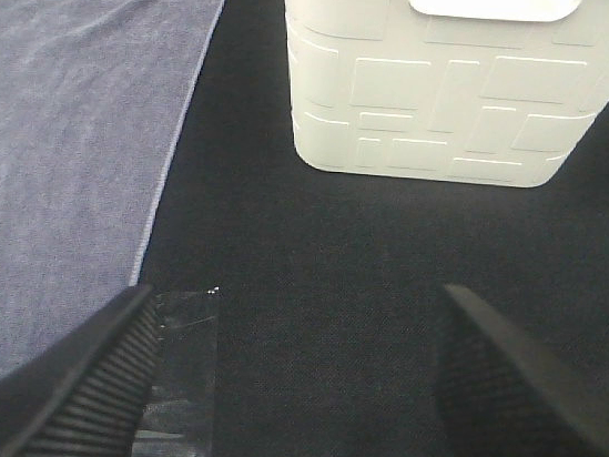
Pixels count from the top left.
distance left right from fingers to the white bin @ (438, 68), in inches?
3.6 in to the right
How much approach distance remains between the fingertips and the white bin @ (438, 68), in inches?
9.1 in
